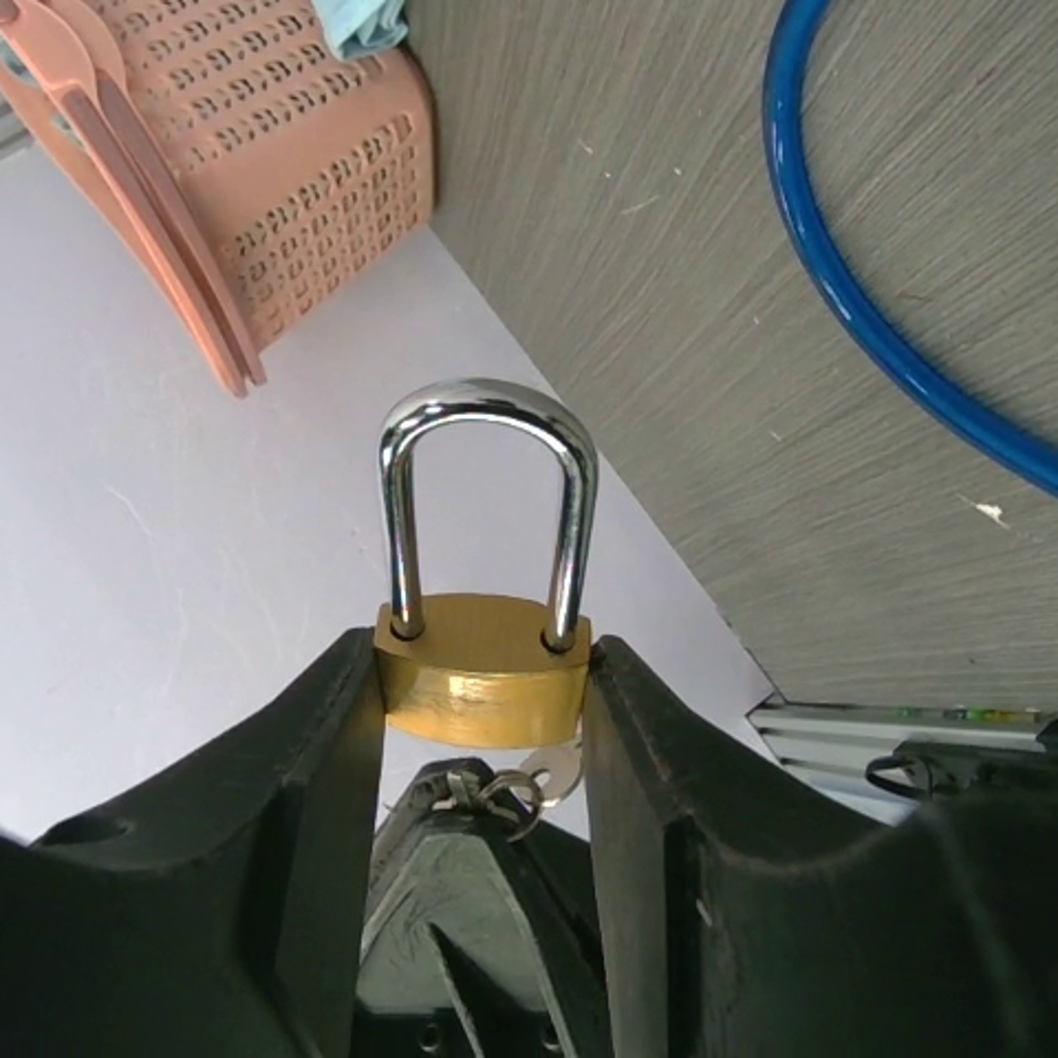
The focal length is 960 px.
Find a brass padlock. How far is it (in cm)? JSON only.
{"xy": [481, 655], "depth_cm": 13.9}
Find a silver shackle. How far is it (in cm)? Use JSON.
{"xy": [494, 402], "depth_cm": 11.6}
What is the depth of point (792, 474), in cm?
47.9
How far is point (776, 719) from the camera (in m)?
0.711
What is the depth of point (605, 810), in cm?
12.0
